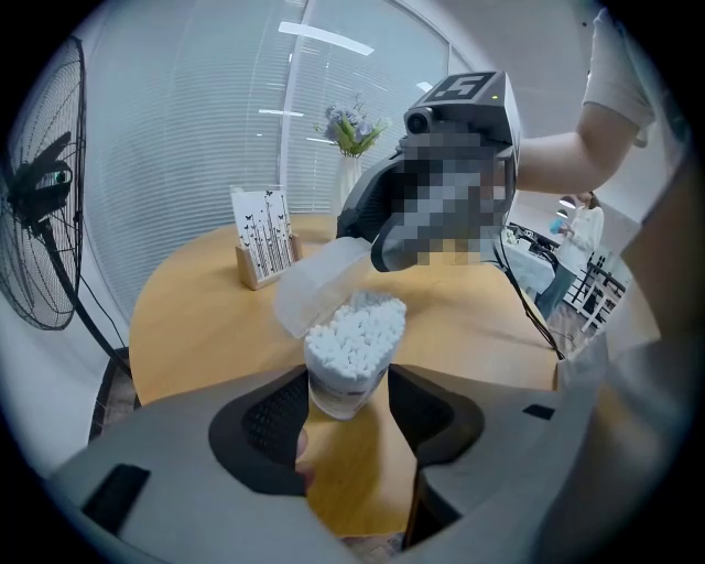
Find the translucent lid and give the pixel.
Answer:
(313, 290)

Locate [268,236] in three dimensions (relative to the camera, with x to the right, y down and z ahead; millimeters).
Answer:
(-127, -71, 229)

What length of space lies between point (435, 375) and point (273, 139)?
93.4 centimetres

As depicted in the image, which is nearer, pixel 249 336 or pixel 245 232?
pixel 249 336

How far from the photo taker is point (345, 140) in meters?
0.275

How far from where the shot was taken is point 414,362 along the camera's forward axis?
151 mm

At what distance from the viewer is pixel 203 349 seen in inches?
4.92

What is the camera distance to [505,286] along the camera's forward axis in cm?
33.9

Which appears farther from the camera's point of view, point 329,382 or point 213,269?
point 213,269

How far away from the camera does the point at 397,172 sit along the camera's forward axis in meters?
0.121

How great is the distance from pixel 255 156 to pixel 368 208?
812 millimetres

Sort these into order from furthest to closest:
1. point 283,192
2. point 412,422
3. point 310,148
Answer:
point 310,148
point 283,192
point 412,422

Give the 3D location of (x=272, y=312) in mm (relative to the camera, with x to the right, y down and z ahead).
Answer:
(-97, 36, 188)

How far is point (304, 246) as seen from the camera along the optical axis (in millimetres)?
393

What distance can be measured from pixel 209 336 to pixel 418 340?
230mm

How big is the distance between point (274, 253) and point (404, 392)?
24.7 cm

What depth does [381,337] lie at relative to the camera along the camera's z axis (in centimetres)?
8.1

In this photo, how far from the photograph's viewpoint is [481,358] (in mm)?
157

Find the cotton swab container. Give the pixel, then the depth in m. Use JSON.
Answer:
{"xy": [346, 398], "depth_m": 0.075}
